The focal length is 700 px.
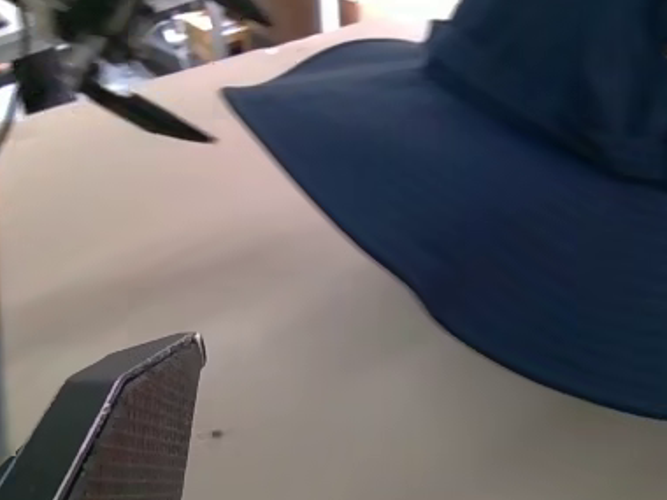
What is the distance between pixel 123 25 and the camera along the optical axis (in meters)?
0.411

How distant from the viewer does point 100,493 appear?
0.065m

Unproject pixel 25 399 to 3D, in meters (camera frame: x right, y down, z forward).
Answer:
(-0.211, 0.102, 0.468)

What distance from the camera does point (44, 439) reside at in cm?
6.7

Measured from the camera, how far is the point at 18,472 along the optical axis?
2.51 inches

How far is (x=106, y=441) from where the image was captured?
67 millimetres

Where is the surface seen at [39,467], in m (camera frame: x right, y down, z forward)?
(-0.028, 0.020, 0.063)

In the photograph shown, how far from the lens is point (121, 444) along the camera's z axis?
0.232 feet

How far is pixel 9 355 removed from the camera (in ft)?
1.669

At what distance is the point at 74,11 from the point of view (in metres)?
0.403

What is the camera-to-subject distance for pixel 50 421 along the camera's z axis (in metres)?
0.070
